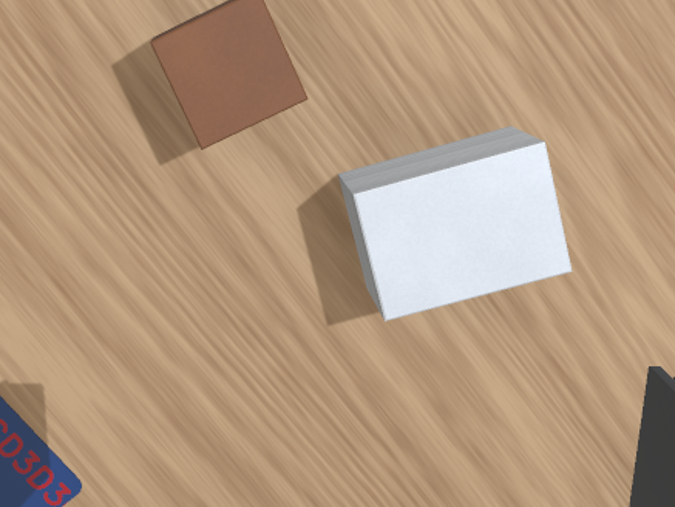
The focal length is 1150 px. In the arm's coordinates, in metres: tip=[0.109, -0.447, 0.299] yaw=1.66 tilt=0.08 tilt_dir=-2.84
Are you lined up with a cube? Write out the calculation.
Cube: at (229, 68)
Going straight down, the gripper lands at: (190, 147)
Offset right in the image: about 0.010 m
Offset up in the image: about 0.024 m
Image right, in the arm's axes = (cos(yaw), sin(yaw)) = (cos(1.66), sin(1.66)) = (-0.089, 0.996)
Image up, in the arm's axes = (-sin(yaw), cos(yaw)) = (-0.996, -0.089)
Move = offset right * image right + offset up * image up = 0.010 * (-0.089, 0.996) + 0.024 * (-0.996, -0.089) = (-0.025, 0.008) m
Goal = tip + move = (0.109, -0.447) + (-0.025, 0.008) = (0.084, -0.439) m
Distance to move = sqrt((-0.025)^2 + 0.008^2) = 0.026 m
Lined up (within 0.02 m)? 0.026 >= 0.02, so no
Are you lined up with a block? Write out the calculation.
Block: at (456, 221)
Going straight down, the gripper lands at: (190, 147)
Offset right in the image: about 0.068 m
Offset up in the image: about -0.015 m
Image right, in the arm's axes = (cos(yaw), sin(yaw)) = (cos(1.66), sin(1.66)) = (-0.089, 0.996)
Image up, in the arm's axes = (-sin(yaw), cos(yaw)) = (-0.996, -0.089)
Move = offset right * image right + offset up * image up = 0.068 * (-0.089, 0.996) + (-0.015) * (-0.996, -0.089) = (0.009, 0.069) m
Goal = tip + move = (0.109, -0.447) + (0.009, 0.069) = (0.118, -0.378) m
Distance to move = sqrt(0.009^2 + 0.069^2) = 0.070 m
Lined up (within 0.02 m)? 0.070 >= 0.02, so no
